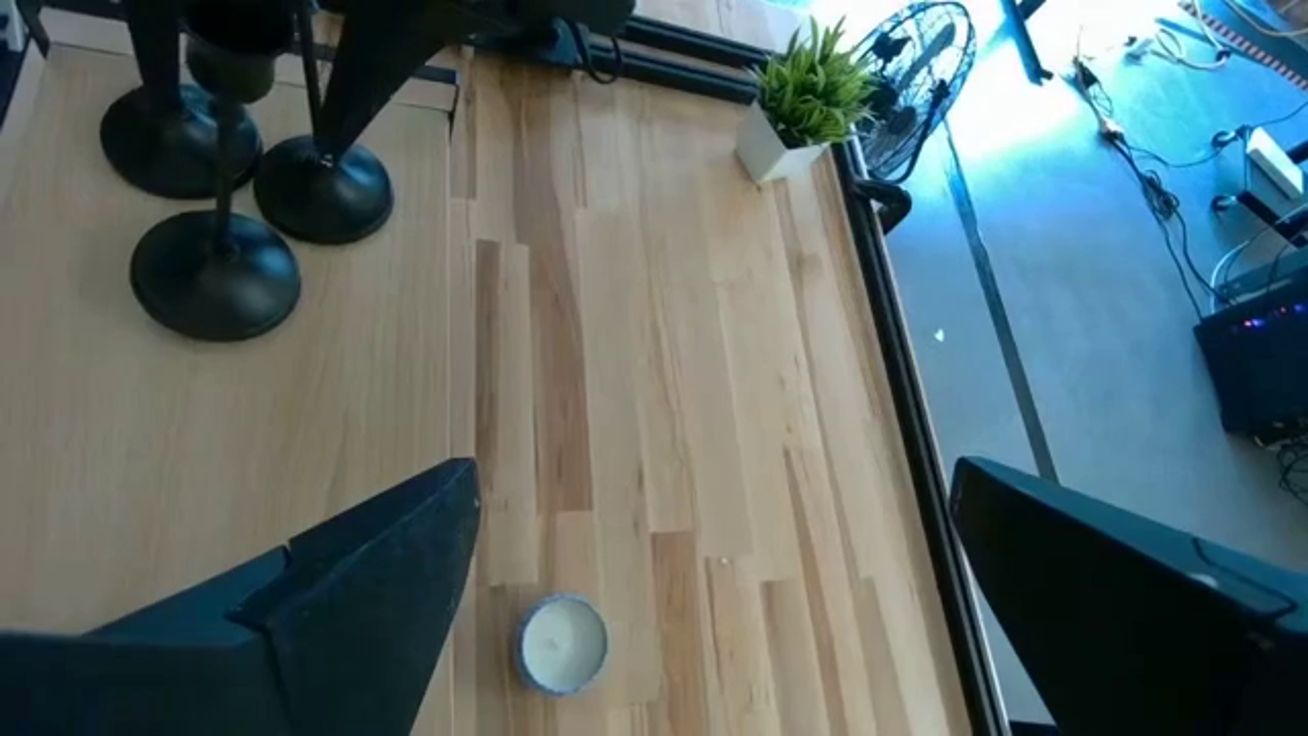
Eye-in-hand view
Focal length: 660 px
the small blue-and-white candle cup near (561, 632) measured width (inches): 2.4
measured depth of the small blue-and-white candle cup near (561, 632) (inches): 17.4
